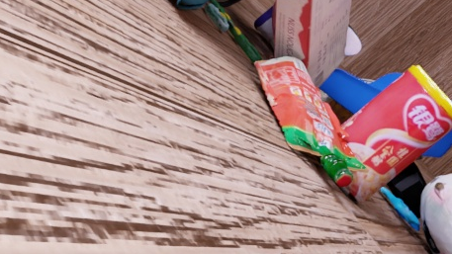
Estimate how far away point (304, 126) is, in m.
0.758
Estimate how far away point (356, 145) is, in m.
1.126
